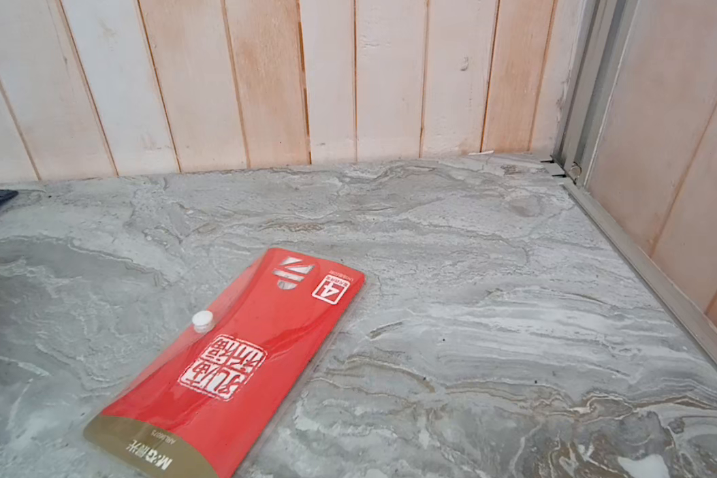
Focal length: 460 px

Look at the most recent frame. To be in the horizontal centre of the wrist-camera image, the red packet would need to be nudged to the right.
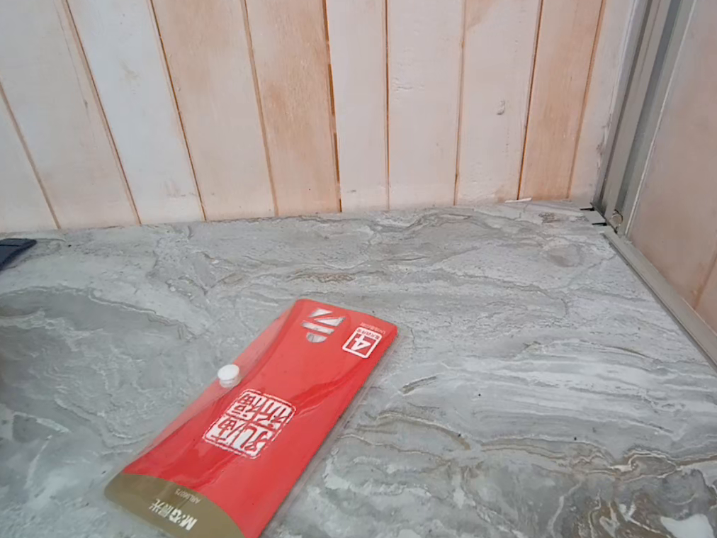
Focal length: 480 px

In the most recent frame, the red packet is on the left.
